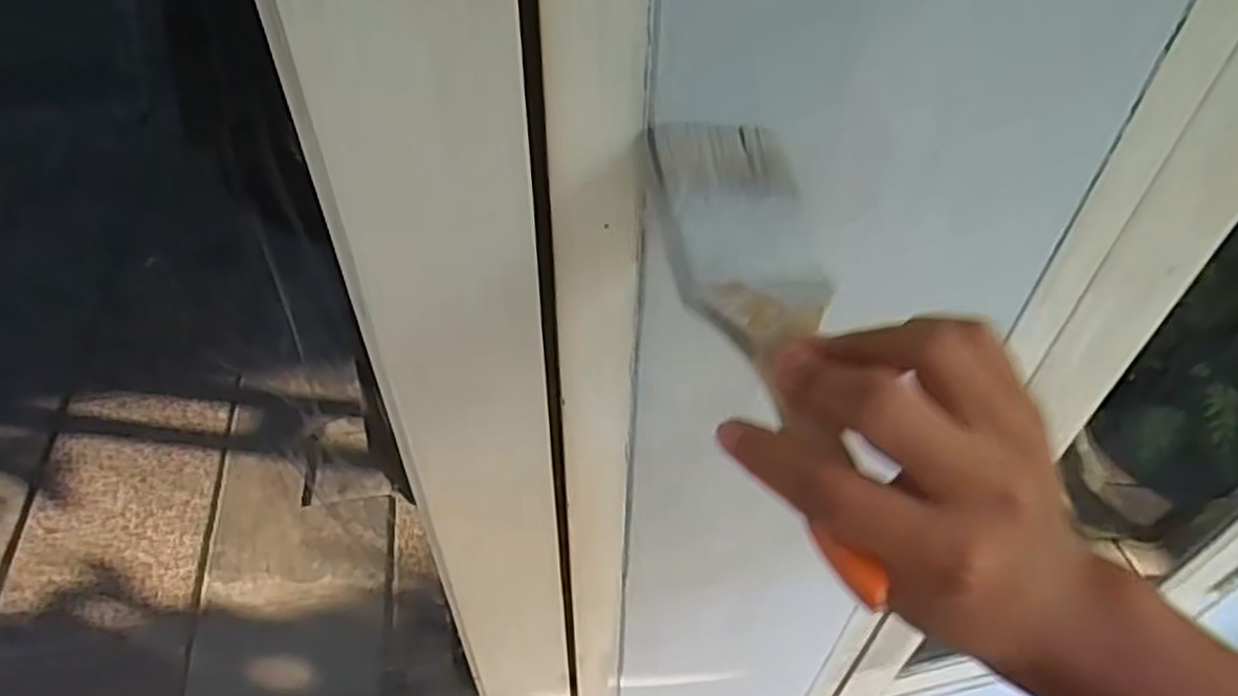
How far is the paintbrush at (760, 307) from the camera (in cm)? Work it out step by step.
Edge pixels: (705, 122), (874, 611)
Actual size parallel to the image plane ≈ 19.1 cm
Apparent size = sqrt((874 - 705)^2 + (611 - 122)^2) = 517 px
Focal length ≈ 800 px
Depth = focal length * actual size / apparent size = 800 * 19.1 / 517 = 29.6 cm
